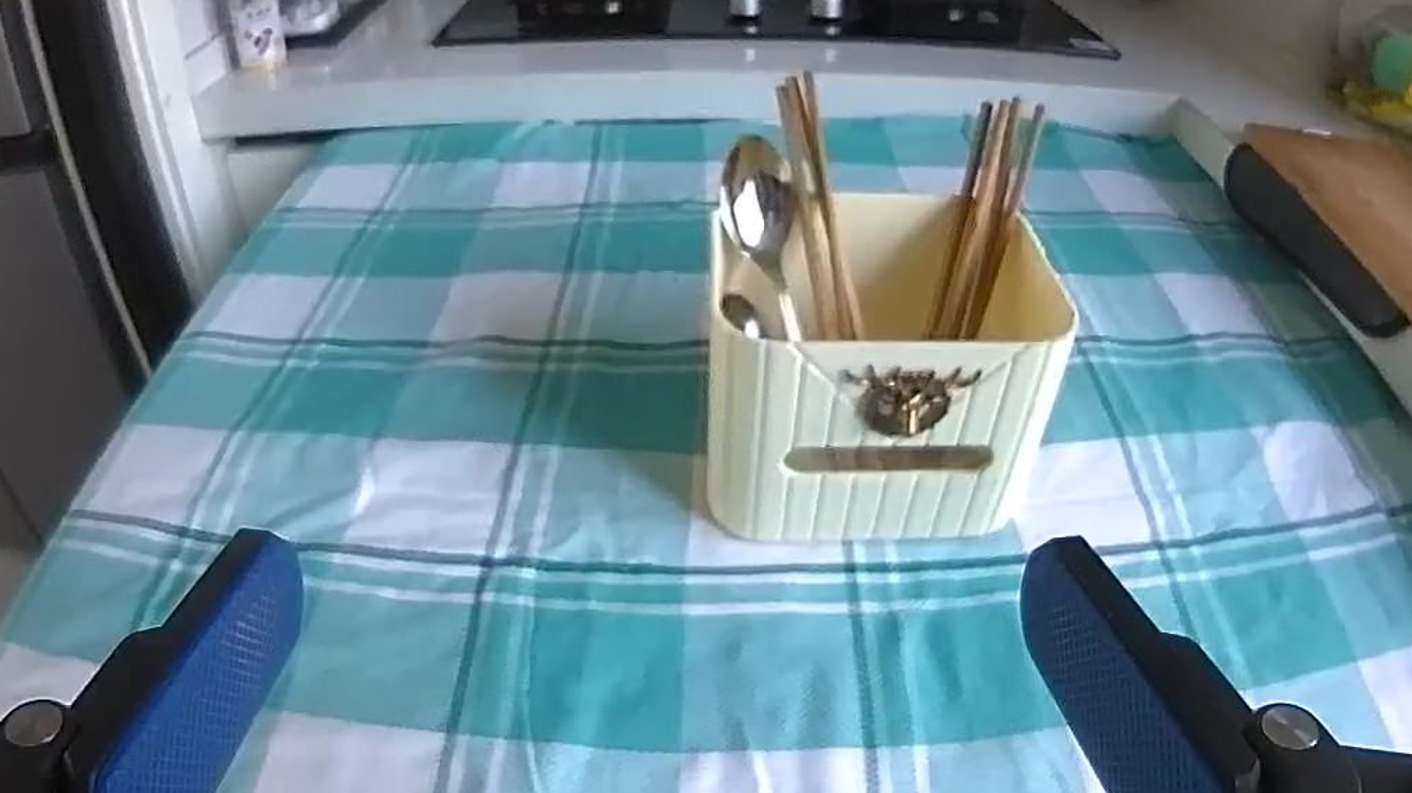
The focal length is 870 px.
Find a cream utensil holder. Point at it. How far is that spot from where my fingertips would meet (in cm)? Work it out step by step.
Where the fingertips would meet: pixel (654, 519), depth ≈ 13.1 cm
Cream utensil holder: pixel (891, 439), depth ≈ 36.1 cm
Forward = object depth − fingertip depth = 36.1 − 13.1 = 23.0 cm
Right of the fingertips ≈ 10.2 cm
Down from the fingertips ≈ 2.8 cm
Distance = √(forward² + right² + down²) = √(23.0² + 10.2² + 2.8²) = 25.3 cm
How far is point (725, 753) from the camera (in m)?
0.31
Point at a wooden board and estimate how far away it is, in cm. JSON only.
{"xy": [1349, 186], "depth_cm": 54.4}
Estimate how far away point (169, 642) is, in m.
0.08
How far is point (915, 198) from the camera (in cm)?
43.6
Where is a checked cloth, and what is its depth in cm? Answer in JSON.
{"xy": [581, 765], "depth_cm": 31.1}
